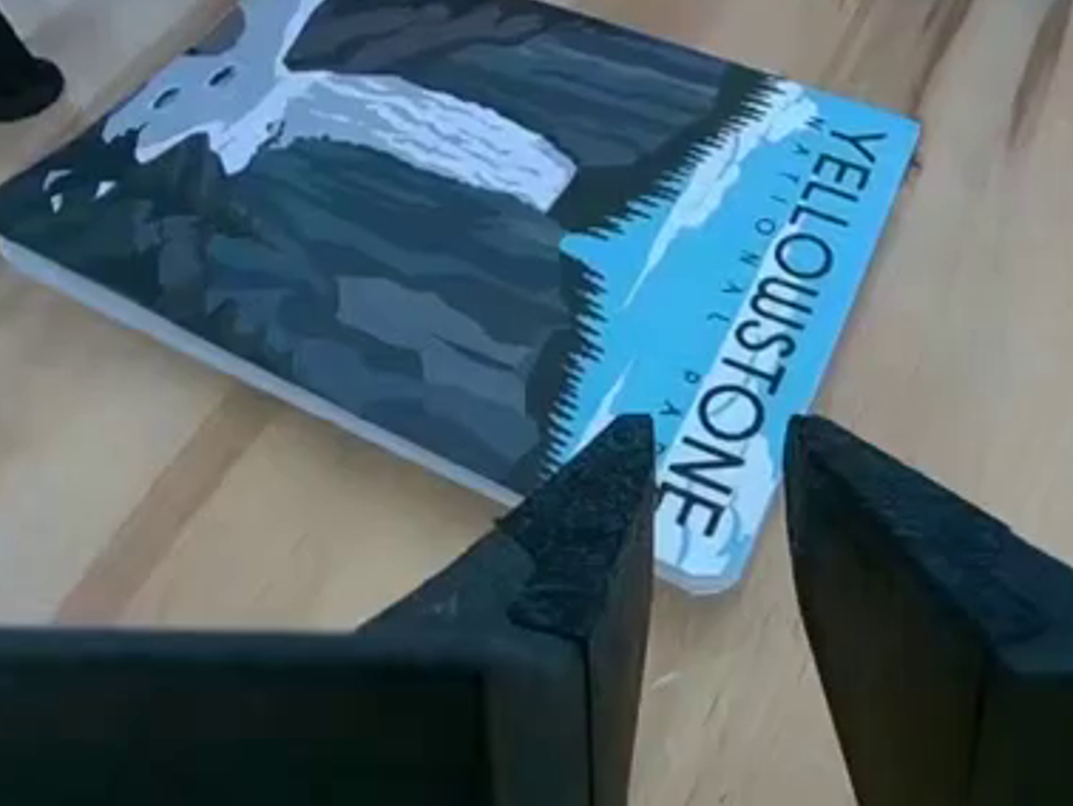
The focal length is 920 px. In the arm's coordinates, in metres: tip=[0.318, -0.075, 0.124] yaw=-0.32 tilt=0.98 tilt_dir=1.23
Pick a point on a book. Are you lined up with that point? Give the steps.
Book: at (495, 222)
Spot straight below the gripper: (644, 702)
Gap right in the picture ≈ -0.039 m
Gap up in the picture ≈ 0.114 m
Picture right, in the arm's axes = (cos(yaw), sin(yaw)) = (cos(-0.32), sin(-0.32)) = (0.949, -0.315)
Picture up, in the arm's axes = (-sin(yaw), cos(yaw)) = (0.315, 0.949)
Move = gap right × picture right + gap up × picture up = -0.039 × (0.949, -0.315) + 0.114 × (0.315, 0.949) = (-0.001, 0.120) m
Target = tip + move = (0.318, -0.075) + (-0.001, 0.120) = (0.317, 0.045) m
Distance to move = √((-0.001)² + 0.120²) = 0.120 m
Lined up (within 0.02 m)? 0.120 ≥ 0.02, so no
